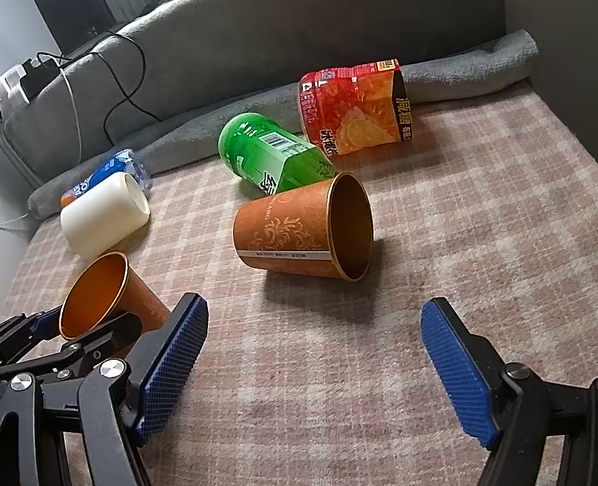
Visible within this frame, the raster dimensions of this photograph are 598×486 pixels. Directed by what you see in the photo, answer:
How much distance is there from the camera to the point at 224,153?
0.32 m

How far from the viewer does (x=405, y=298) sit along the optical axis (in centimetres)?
21.6

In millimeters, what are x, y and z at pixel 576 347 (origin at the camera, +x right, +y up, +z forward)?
(162, -67, 147)

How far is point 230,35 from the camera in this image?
34.7cm

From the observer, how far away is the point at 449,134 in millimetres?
300

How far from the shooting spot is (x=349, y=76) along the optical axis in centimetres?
27.2

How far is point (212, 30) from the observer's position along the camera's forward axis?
0.34 m

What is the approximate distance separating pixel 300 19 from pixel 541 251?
0.34 meters

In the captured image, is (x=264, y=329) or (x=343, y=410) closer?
(x=343, y=410)

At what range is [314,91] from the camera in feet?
0.91

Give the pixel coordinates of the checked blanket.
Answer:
(384, 360)

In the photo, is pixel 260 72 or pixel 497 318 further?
pixel 260 72

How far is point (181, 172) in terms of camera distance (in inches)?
16.99

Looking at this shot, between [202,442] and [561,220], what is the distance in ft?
0.98

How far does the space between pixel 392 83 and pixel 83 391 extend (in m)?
0.29

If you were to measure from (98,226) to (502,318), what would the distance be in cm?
38.9

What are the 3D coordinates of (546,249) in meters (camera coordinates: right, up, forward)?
(0.170, -0.009, 0.193)

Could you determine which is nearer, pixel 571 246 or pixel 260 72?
pixel 571 246
